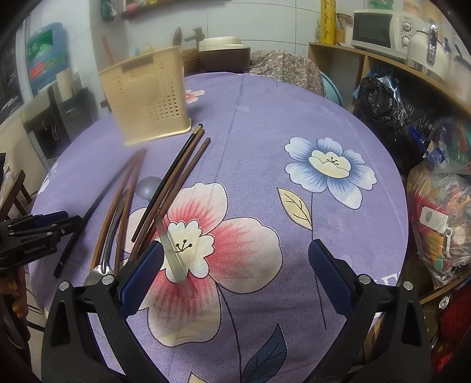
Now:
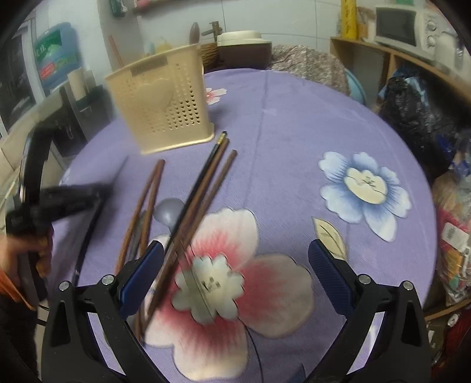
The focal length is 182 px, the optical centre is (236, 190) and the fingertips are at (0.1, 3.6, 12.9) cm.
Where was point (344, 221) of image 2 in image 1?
[308, 191]
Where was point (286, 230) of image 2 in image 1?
[253, 198]
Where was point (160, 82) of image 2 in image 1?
[146, 78]
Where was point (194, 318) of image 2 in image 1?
[168, 278]
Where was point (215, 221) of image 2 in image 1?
[189, 193]
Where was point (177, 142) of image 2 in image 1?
[158, 133]
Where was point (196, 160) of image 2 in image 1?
[174, 147]
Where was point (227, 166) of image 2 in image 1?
[202, 151]
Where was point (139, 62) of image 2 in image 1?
[128, 61]
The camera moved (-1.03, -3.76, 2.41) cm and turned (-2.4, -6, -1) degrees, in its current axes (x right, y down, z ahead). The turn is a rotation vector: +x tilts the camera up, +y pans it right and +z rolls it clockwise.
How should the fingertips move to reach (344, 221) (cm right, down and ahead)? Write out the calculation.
In image 1: (308, 191)
Lens distortion: too large to triangulate
Estimated depth ≈ 16.4 cm
Right of the camera ≈ 11.3 cm
Down from the camera ≈ 3.3 cm
Offset = (right, down, depth) − fingertips = (11.3, 3.3, 16.4) − (0.1, 3.6, 12.9) = (11.2, -0.3, 3.5) cm
Between the fingers? no
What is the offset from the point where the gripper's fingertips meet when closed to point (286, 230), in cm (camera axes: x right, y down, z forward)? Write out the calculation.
In image 1: (253, 198)
Lens distortion: small
Corrected for the turn = (253, 198) rotated by (2.4, 6, 1) degrees = (272, 191)
Shift in y = 191 − 230 = -39 px
Pixels from centre = 191 − 190 = 1 px
Depth = (focal length × move down − pixels from centre × move ahead) ÷ shift = (182 × (-3.76) − 1 × 2.41) ÷ (-39) = (-684.32 − 2.41) ÷ (-39) = -686.73 ÷ (-39) = 17.6 cm
Right of the camera ≈ 5.1 cm
Down from the camera ≈ 4.1 cm
Offset = (right, down, depth) − fingertips = (5.1, 4.1, 17.6) − (0.1, 3.6, 12.9) = (5.0, 0.5, 4.7) cm
Between the fingers? no
